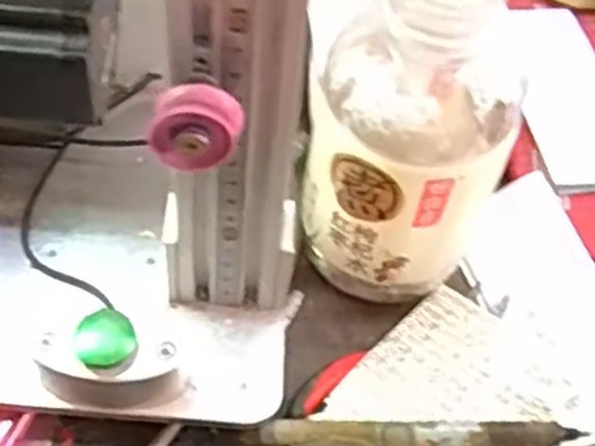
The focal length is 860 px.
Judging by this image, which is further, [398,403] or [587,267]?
[587,267]

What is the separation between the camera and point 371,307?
0.392m

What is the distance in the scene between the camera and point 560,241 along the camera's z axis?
405mm

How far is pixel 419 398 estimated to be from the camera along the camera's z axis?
0.349 metres

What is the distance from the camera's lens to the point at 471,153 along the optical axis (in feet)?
1.016

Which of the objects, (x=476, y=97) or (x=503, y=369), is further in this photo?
(x=503, y=369)

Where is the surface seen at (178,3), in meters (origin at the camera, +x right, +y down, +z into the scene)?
(-0.033, -0.061, 0.240)

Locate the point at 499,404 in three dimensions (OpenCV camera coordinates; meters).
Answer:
(0.079, 0.072, 0.347)

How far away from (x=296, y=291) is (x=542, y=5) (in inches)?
8.92

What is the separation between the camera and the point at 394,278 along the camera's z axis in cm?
36.4

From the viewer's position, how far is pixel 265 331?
357mm

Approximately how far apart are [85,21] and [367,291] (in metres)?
0.165

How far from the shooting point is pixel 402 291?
0.380 m

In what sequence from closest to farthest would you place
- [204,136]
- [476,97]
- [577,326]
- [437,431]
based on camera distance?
[204,136], [476,97], [437,431], [577,326]

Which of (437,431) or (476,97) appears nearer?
(476,97)

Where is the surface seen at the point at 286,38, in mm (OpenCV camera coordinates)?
(-3, -54, 253)

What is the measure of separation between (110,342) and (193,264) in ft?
0.173

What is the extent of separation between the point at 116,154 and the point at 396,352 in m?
0.155

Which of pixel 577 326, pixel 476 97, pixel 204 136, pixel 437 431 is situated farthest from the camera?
pixel 577 326

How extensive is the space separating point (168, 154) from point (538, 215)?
21.6 cm

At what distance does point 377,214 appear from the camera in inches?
13.17

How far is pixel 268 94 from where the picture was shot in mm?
267

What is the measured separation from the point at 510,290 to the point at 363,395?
0.092 meters
